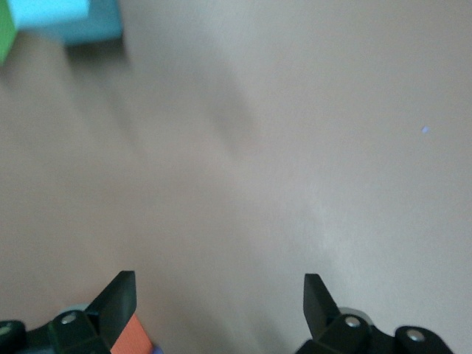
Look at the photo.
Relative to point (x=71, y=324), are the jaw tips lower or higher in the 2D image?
higher

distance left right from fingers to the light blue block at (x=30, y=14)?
15.3 centimeters to the left

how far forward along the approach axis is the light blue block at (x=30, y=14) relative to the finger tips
7.5 centimeters

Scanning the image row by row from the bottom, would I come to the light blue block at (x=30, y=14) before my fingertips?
no

